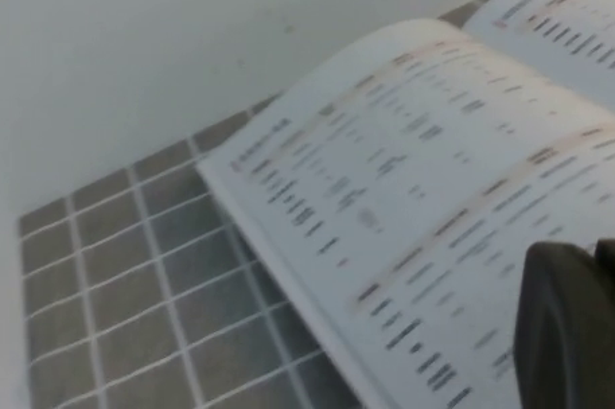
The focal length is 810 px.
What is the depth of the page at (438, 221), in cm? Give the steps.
True size ≈ 19.6 cm
Opposite edges: (307, 319), (595, 106)
Apparent size = √((595 - 307)² + (319 - 106)²) = 358 px
Depth = focal length · true size / apparent size = 810 · 19.6 / 358 = 44.3 cm
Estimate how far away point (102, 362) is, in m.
0.47
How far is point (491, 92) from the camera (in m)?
0.47
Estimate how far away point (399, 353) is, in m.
0.37
